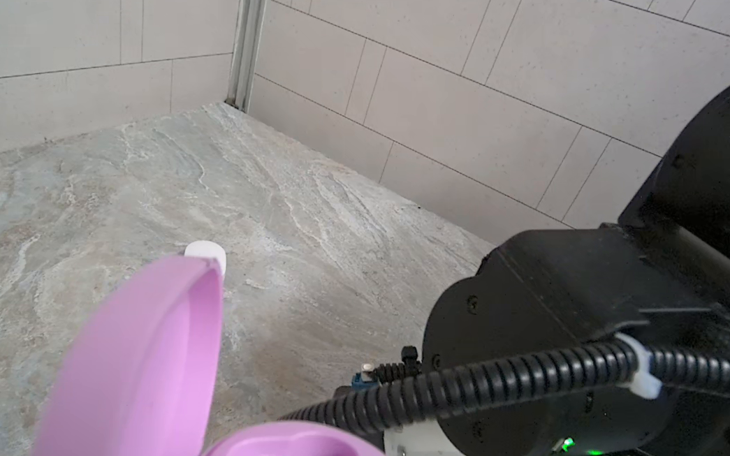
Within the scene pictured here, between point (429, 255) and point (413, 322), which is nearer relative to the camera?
point (413, 322)

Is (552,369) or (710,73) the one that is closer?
(552,369)

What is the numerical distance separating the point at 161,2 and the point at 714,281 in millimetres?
716

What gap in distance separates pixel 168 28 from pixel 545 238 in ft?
2.303

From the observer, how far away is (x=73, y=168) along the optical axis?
0.525m

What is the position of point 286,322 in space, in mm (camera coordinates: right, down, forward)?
(-78, 85, 438)

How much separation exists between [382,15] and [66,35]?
17.52 inches

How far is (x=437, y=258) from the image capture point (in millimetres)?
619

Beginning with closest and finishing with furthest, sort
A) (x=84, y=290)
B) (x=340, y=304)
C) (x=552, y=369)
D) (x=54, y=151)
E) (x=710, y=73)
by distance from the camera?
(x=552, y=369), (x=84, y=290), (x=340, y=304), (x=54, y=151), (x=710, y=73)

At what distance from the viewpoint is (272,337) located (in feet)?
1.368

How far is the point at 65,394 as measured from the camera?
7.1cm

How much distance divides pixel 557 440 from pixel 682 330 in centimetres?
4.5

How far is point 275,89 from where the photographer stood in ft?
2.819

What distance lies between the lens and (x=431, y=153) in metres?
0.773

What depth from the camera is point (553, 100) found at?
67.4 cm

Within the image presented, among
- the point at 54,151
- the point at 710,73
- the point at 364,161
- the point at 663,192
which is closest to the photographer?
the point at 663,192

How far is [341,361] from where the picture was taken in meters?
0.423

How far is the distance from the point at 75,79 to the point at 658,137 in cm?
75.1

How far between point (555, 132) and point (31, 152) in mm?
683

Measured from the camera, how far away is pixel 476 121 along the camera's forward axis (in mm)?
726

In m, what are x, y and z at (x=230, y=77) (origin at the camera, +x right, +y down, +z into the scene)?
(-0.258, -0.260, 0.857)

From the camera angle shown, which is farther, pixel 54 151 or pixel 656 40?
pixel 656 40

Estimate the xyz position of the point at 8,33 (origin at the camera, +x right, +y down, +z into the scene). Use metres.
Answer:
(-0.409, -0.208, 0.490)
